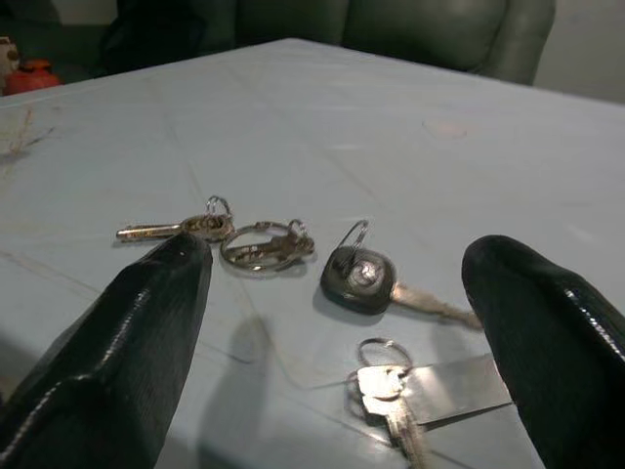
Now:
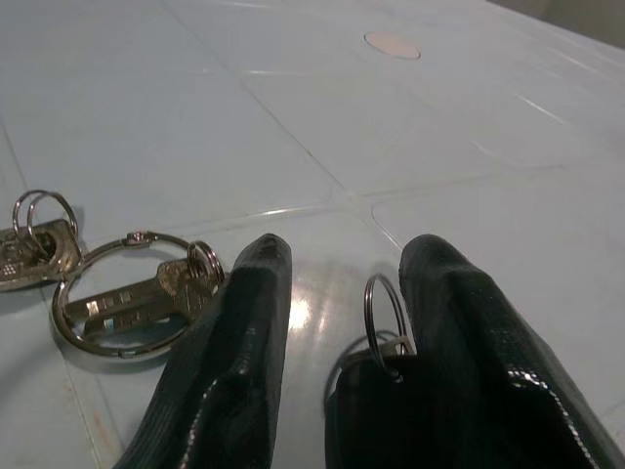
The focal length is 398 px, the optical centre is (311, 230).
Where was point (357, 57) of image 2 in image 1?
[414, 137]
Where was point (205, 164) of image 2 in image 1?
[300, 195]
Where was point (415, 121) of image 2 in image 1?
[450, 176]
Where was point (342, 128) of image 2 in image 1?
[392, 179]
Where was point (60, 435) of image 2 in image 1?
[225, 294]
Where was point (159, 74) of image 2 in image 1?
[275, 150]
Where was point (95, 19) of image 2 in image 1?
[239, 123]
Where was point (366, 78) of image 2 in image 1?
[417, 150]
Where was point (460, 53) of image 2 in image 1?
[506, 131]
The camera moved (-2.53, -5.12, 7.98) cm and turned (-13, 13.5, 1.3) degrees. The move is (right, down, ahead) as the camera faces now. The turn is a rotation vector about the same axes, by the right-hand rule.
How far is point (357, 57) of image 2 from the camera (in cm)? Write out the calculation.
Same point in image 1: (414, 137)
Lens distortion: small
With the camera's turn undone = (414, 137) rotated by (13, -13.5, -1.3) degrees = (319, 38)
Parallax in x = 319 - 357 = -38 px
Pixels from centre = 319 - 311 = 8 px
Depth = (focal length * move right - pixels from centre * move ahead) / parallax = (398 * (-2.53) - 8 * 7.98) / (-38) = (-1006.94 - 63.84) / (-38) = -1070.78 / (-38) = 28.2 cm
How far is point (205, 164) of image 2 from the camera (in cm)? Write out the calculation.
Same point in image 1: (300, 195)
Lens distortion: small
With the camera's turn undone = (300, 195) rotated by (13, -13.5, -1.3) degrees = (198, 98)
Parallax in y = 98 - 164 = -66 px
Pixels from centre = 98 - 230 = -132 px
Depth = (focal length * move down - pixels from centre * move ahead) / parallax = (398 * (-5.12) - (-132) * 7.98) / (-66) = (-2037.76 - (-1053.36)) / (-66) = -984.4 / (-66) = 14.9 cm
